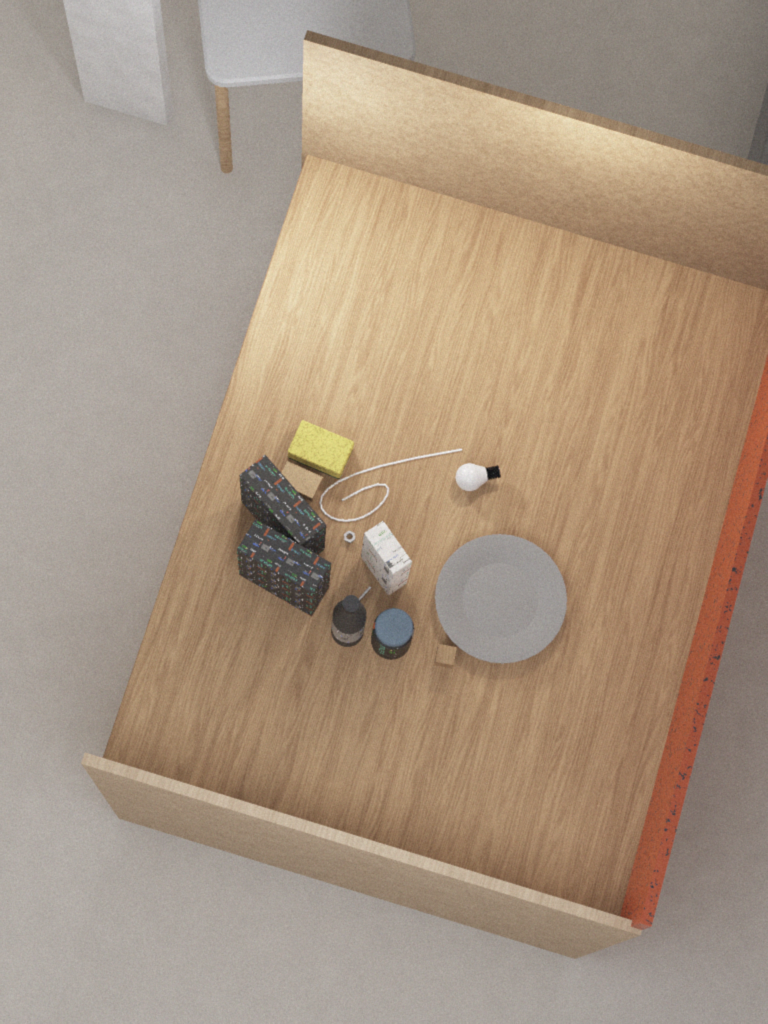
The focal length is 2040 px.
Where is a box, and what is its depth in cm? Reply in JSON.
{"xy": [385, 558], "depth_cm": 358.5}
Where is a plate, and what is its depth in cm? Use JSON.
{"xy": [501, 598], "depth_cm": 374.9}
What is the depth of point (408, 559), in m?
3.59
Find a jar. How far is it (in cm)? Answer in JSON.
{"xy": [392, 634], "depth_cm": 360.0}
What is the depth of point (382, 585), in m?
3.73
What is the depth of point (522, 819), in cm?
364.9
